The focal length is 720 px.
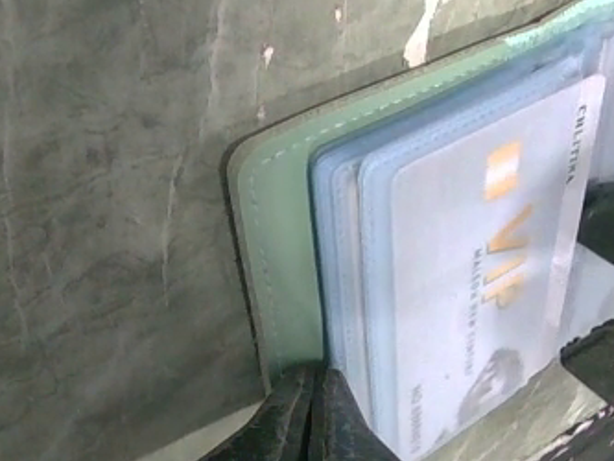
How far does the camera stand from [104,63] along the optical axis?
9.8 cm

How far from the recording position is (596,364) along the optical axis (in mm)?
130

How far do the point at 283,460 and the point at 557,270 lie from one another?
98 millimetres

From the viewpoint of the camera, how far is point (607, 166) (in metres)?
0.16

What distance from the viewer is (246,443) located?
0.10 meters

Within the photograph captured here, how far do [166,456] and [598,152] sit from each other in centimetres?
11.1

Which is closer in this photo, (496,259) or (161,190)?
(161,190)

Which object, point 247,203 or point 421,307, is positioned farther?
point 421,307

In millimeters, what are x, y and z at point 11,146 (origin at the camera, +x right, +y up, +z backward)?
(-38, 11, -96)

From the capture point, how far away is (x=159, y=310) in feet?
0.40

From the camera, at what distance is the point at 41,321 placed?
4.32 inches

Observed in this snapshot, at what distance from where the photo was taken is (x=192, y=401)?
13.6 centimetres

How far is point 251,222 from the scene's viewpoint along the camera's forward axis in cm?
11.9

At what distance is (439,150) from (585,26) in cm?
4.5

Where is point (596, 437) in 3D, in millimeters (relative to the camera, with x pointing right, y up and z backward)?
(119, -85, -283)

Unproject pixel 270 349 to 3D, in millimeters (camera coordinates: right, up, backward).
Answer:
(-7, -23, -136)

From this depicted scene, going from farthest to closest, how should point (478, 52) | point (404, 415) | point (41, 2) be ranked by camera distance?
point (404, 415)
point (478, 52)
point (41, 2)

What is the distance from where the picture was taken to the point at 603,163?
0.16 m

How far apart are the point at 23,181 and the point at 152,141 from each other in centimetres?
1.9

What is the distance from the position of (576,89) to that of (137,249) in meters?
0.09

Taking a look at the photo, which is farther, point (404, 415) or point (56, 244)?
point (404, 415)

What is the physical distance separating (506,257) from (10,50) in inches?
4.06

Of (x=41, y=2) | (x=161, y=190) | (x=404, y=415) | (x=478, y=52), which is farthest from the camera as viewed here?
(x=404, y=415)
